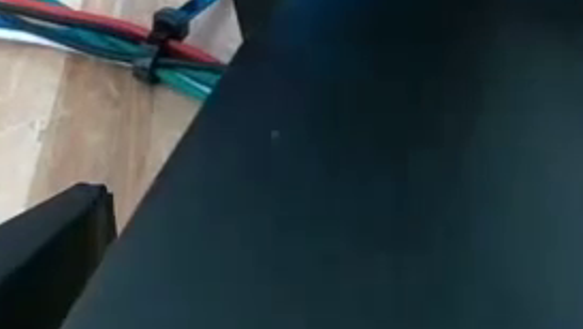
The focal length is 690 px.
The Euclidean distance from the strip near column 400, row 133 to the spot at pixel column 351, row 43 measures 2.0 centimetres.
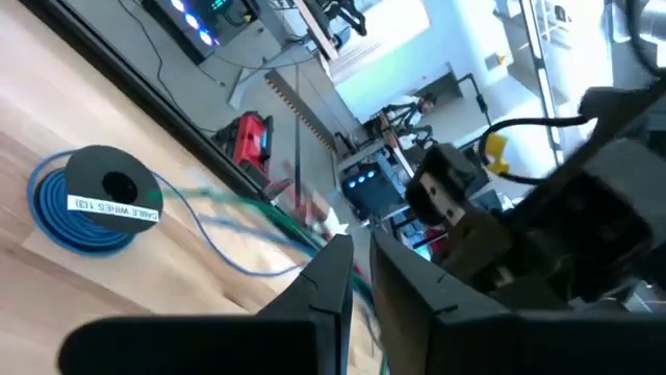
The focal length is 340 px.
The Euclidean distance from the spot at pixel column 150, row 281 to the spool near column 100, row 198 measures 7.7 centimetres.
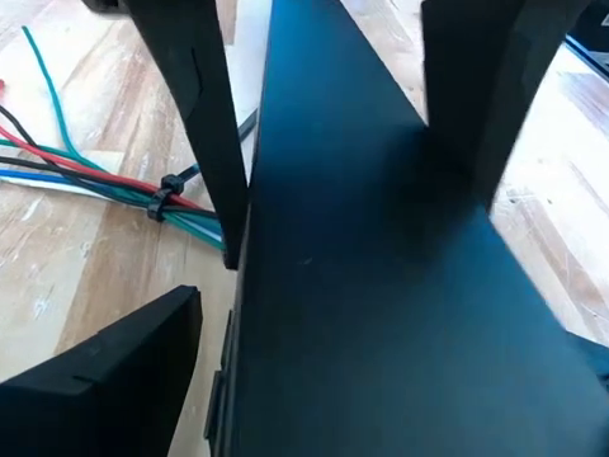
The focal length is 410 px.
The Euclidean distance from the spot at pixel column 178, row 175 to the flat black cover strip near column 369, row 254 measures 12.5 centimetres.
